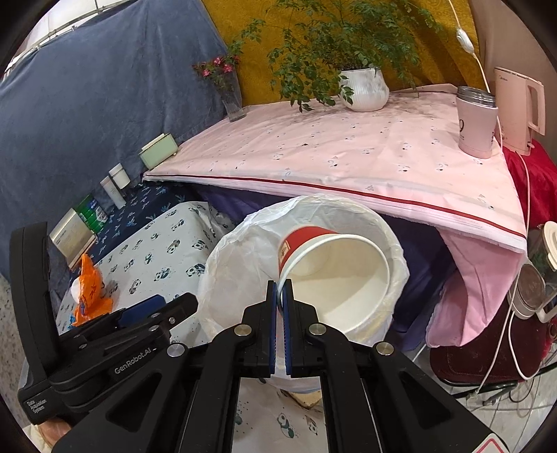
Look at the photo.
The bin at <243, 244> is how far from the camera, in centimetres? About 32.3 centimetres
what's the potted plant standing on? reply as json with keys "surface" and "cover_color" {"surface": "cloth-covered table", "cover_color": "pink"}
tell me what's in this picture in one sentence a black gripper holds a pale round object with some red on it over a bin lined with a white bag, next to a cloth-covered table with a potted plant, a tumbler and a pink kettle-like jug on it.
